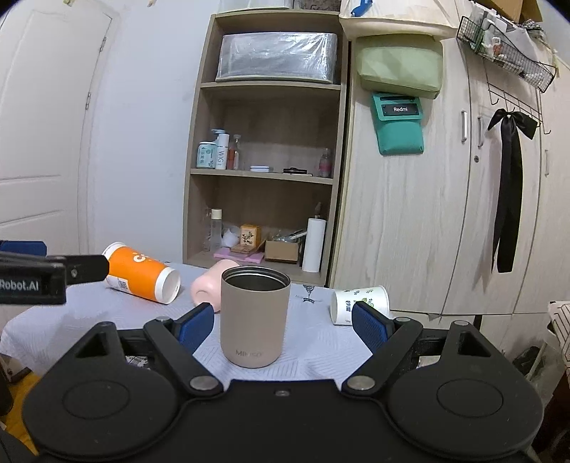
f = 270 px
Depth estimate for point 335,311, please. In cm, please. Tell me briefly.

Close to 39.1 centimetres.

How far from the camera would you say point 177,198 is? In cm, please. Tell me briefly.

Depth: 119.9 centimetres.

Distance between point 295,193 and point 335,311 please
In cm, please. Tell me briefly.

~72.4 centimetres

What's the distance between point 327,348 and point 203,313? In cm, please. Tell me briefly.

26.0 centimetres or so.

